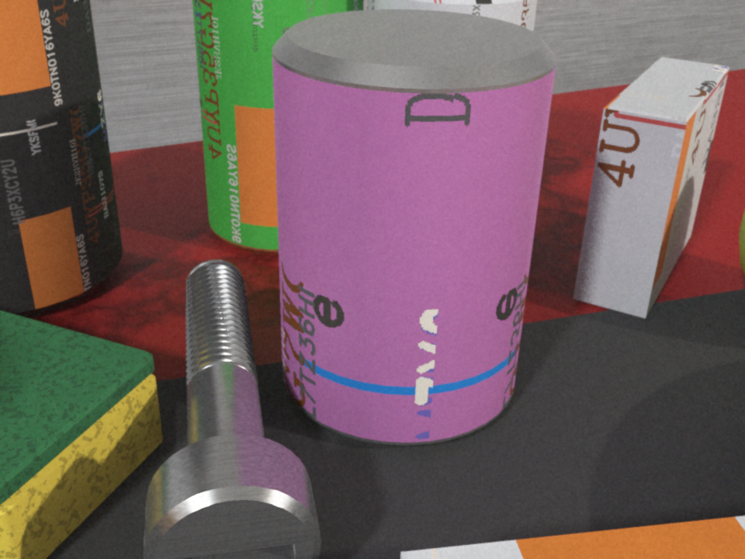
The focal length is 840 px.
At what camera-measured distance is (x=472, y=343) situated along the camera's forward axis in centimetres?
22.6

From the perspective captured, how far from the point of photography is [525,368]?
27.9cm

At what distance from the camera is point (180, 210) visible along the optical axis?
0.385 metres

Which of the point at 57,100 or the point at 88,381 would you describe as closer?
the point at 88,381

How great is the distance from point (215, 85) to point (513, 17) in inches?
4.46

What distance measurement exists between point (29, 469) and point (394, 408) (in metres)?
0.094

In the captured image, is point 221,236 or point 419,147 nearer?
point 419,147

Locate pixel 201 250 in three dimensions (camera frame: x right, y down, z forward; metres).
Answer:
(-0.072, -0.012, 0.350)

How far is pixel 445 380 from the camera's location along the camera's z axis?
0.748 feet

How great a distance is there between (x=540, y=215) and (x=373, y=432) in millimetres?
188

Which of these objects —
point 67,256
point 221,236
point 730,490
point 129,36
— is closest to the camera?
point 730,490

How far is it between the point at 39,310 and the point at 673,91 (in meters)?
0.240

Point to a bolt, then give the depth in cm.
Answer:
(226, 473), 17.5 cm

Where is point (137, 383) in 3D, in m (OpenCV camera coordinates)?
(-0.062, 0.028, 0.221)

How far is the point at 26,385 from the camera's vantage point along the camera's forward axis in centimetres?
21.2

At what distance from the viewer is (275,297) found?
0.317m

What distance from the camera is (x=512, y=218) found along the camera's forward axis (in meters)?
0.215

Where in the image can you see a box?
[647,183]

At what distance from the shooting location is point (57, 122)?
10.84 inches
